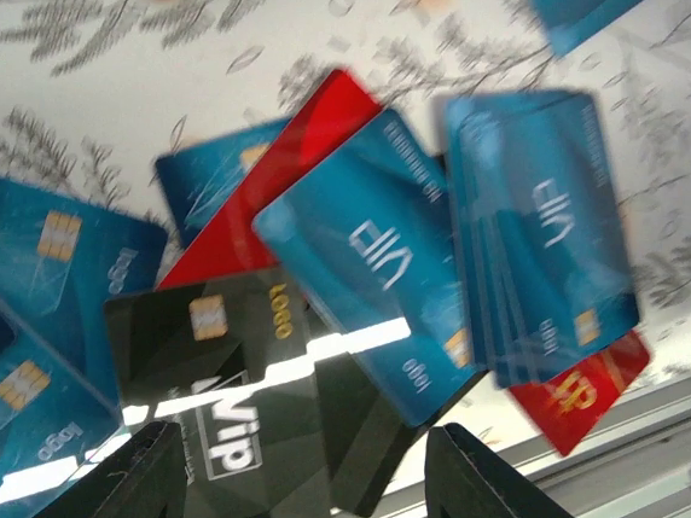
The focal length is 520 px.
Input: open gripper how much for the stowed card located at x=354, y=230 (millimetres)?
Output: 47 mm, roughly.
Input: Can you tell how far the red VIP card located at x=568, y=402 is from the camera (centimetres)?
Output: That's 18.6 cm.
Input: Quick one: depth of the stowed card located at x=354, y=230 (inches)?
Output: Roughly 6.0 in from the viewpoint.
